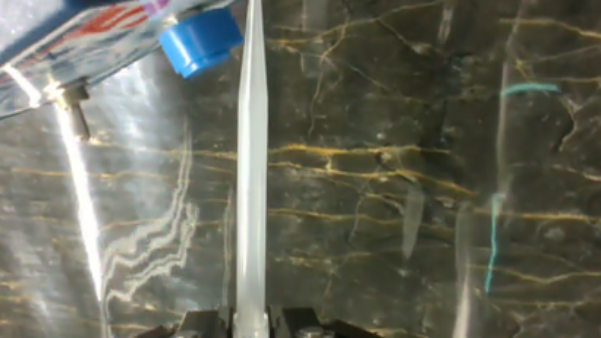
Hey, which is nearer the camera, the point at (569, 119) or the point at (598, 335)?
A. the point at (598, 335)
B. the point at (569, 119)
B
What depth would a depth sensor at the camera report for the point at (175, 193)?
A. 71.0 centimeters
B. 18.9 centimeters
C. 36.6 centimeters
C
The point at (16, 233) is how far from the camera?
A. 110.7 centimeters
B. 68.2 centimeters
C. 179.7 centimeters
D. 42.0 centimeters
D
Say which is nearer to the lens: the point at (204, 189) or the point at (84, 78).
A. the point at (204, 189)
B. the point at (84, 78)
B
